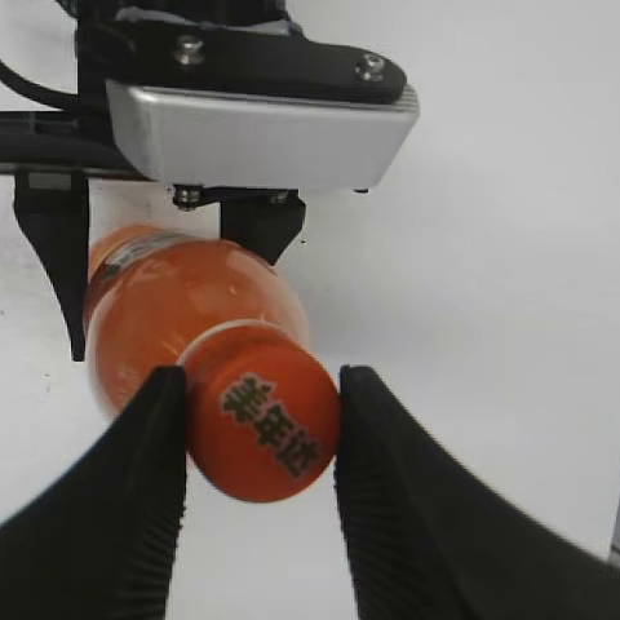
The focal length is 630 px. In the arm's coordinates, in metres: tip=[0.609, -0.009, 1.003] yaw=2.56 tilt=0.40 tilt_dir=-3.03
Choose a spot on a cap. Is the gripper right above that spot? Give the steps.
Cap: at (265, 424)
Where the gripper would land: (264, 419)
Error right in the image ~ -0.004 m
Error up in the image ~ 0.004 m
Image right, in the arm's axes = (cos(yaw), sin(yaw)) = (cos(2.56), sin(2.56)) = (-0.836, 0.549)
Image up, in the arm's axes = (-sin(yaw), cos(yaw)) = (-0.549, -0.836)
Move = error right * image right + error up * image up = -0.004 * (-0.836, 0.549) + 0.004 * (-0.549, -0.836) = (0.001, -0.006) m
Target = tip + move = (0.609, -0.009) + (0.001, -0.006) = (0.610, -0.015) m
Distance to move = sqrt(0.001**2 + (-0.006)**2) = 0.006 m
Lined up (within 0.02 m)? 0.006 < 0.02, so yes
